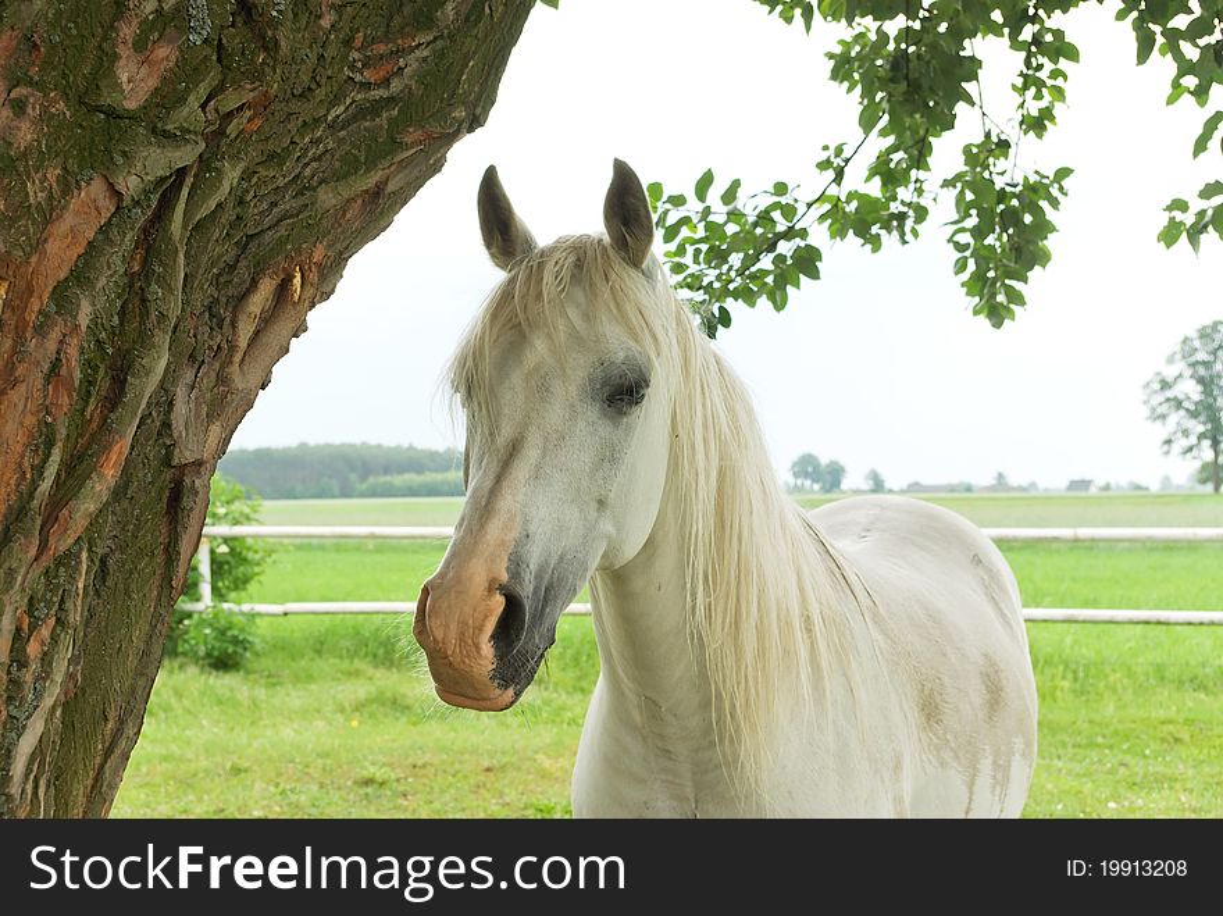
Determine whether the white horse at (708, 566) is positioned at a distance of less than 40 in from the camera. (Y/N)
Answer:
N
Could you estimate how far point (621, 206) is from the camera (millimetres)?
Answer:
2523 mm
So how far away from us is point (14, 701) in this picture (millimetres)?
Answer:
1963 mm
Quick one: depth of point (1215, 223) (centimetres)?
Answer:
295.2 cm
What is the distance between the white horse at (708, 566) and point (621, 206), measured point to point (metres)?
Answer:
0.590 m
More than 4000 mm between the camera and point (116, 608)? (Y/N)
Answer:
N
